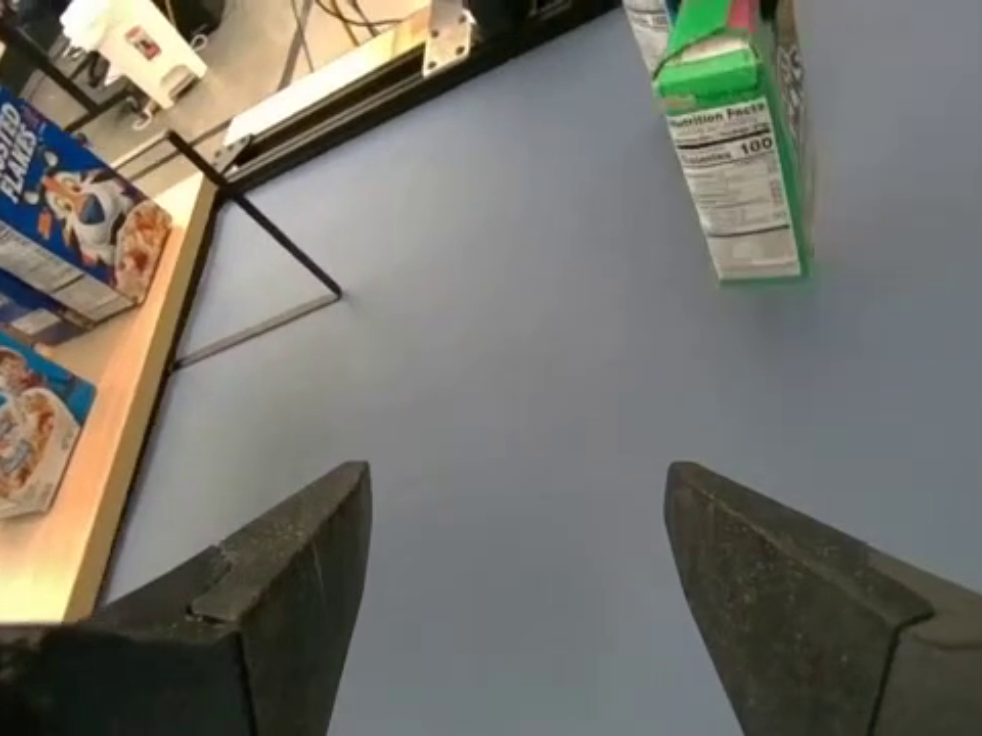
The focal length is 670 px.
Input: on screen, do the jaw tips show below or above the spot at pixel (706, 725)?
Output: Above.
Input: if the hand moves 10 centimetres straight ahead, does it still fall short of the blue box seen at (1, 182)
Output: Yes.
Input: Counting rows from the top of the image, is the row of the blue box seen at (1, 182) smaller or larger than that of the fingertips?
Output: Smaller.
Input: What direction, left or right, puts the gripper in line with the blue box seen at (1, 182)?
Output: Left.
